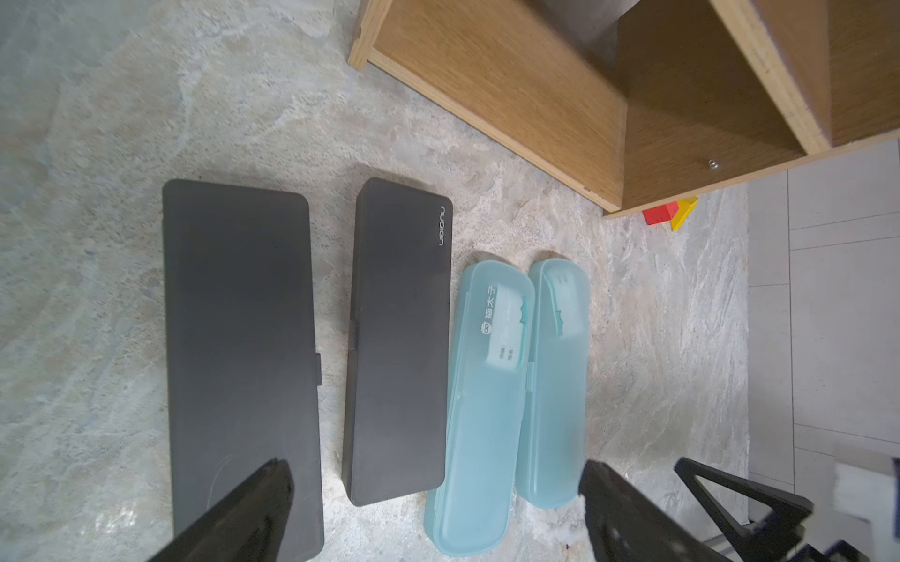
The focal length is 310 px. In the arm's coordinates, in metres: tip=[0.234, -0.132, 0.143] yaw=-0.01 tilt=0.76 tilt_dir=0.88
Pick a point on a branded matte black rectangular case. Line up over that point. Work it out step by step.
Branded matte black rectangular case: pixel (395, 418)
Where the gripper would land: (334, 392)
Gap right in the image: about 0.033 m
Gap up in the image: about -0.015 m
Image right, in the arm's axes = (cos(yaw), sin(yaw)) = (cos(-0.01), sin(-0.01)) = (1.000, -0.010)
Image up, in the arm's axes = (-sin(yaw), cos(yaw)) = (0.010, 1.000)
Move = gap right * image right + gap up * image up = 0.033 * (1.000, -0.010) + (-0.015) * (0.010, 1.000) = (0.033, -0.015) m
New position = tip + move = (0.234, -0.132) + (0.033, -0.015) = (0.267, -0.147) m
Length of the move = sqrt(0.033^2 + (-0.015)^2) = 0.036 m
Lined up before the move (within 0.02 m)? 0.036 >= 0.02, so no
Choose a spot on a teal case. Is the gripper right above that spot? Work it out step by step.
Teal case: pixel (551, 439)
Where the gripper would land: (334, 392)
Gap right in the image: about 0.191 m
Gap up in the image: about -0.056 m
Image right, in the arm's axes = (cos(yaw), sin(yaw)) = (cos(-0.01), sin(-0.01)) = (1.000, -0.010)
Image up, in the arm's axes = (-sin(yaw), cos(yaw)) = (0.010, 1.000)
Move = gap right * image right + gap up * image up = 0.191 * (1.000, -0.010) + (-0.056) * (0.010, 1.000) = (0.190, -0.058) m
New position = tip + move = (0.234, -0.132) + (0.190, -0.058) = (0.424, -0.190) m
Length of the move = sqrt(0.190^2 + (-0.058)^2) = 0.199 m
Lined up (within 0.02 m)? 0.199 >= 0.02, so no
